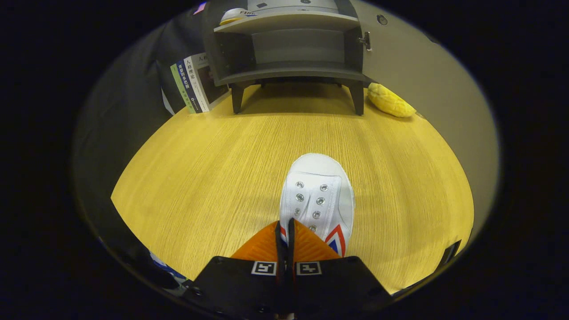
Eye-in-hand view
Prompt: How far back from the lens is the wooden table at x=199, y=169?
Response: 22.6 cm.

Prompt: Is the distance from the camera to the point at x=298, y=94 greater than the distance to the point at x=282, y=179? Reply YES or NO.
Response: YES.

